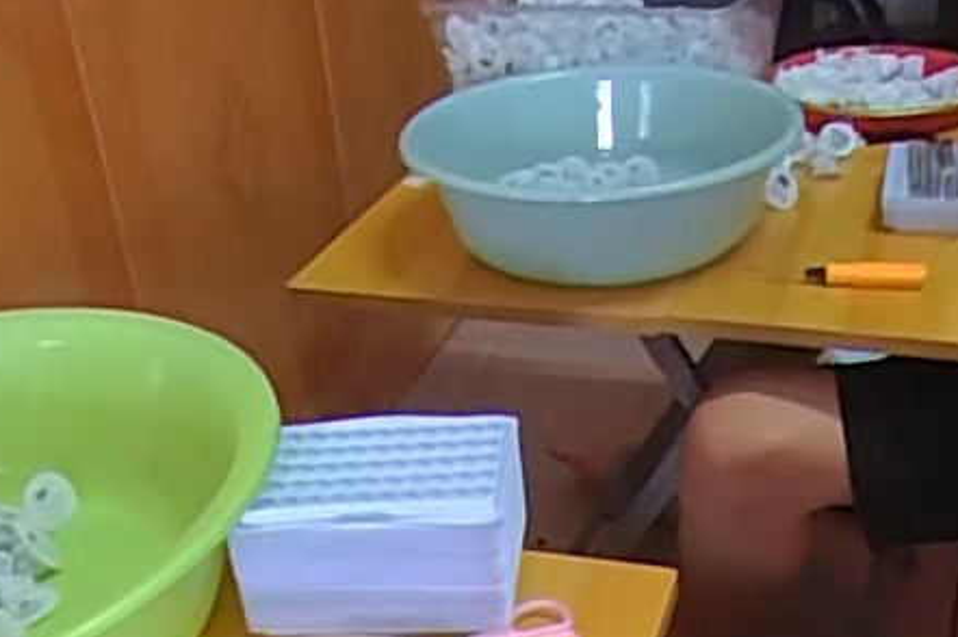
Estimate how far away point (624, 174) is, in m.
1.00
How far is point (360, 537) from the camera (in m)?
0.60
